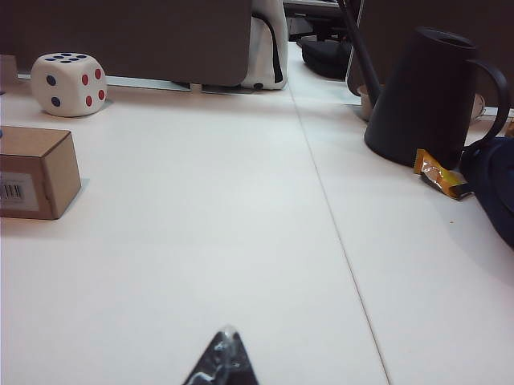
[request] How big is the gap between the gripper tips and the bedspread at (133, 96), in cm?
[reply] not in this picture
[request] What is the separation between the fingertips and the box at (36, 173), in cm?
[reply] around 30.7cm
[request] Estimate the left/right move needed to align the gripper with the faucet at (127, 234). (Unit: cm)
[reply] not in this picture
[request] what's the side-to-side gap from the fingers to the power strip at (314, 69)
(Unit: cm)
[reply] power strip not visible
